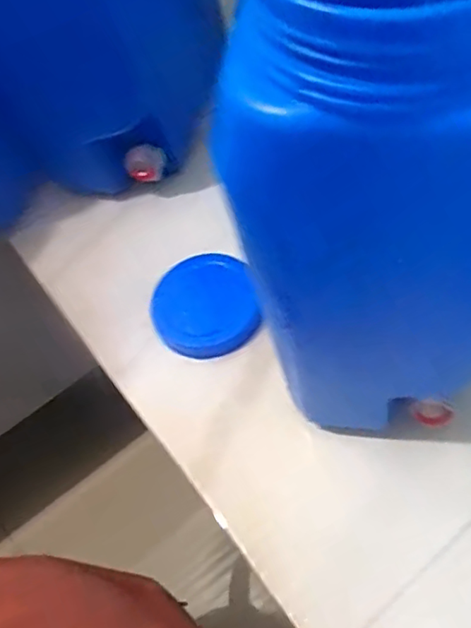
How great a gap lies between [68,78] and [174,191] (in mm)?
242

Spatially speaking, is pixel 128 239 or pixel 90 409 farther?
pixel 90 409

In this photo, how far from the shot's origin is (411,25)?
182 mm

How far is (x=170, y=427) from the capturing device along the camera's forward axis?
580 millimetres

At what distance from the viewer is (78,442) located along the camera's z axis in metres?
1.46

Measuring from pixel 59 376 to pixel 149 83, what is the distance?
545 mm

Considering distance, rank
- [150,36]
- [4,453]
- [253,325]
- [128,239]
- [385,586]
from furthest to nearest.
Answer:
1. [4,453]
2. [150,36]
3. [128,239]
4. [253,325]
5. [385,586]

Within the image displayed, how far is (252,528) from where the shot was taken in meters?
0.51

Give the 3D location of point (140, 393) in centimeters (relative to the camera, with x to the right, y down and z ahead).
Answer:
(-9.5, 8.5, 60.8)

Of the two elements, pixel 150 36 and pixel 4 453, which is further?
pixel 4 453

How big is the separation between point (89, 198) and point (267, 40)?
0.58 m

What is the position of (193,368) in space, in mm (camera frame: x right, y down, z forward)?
(-41, 59, 605)

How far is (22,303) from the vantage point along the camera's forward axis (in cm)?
97.2

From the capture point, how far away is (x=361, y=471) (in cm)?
51.4

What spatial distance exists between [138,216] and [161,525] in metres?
1.11

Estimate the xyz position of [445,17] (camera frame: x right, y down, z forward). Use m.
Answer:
(0.069, -0.096, 0.179)

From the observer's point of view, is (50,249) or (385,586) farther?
(50,249)

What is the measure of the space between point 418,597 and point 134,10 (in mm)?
775

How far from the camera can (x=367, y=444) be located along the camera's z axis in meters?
0.52

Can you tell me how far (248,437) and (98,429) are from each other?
100.2 centimetres

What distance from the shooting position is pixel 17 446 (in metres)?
1.43

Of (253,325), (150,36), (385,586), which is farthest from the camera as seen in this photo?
(150,36)

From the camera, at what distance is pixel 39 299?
98.7 cm
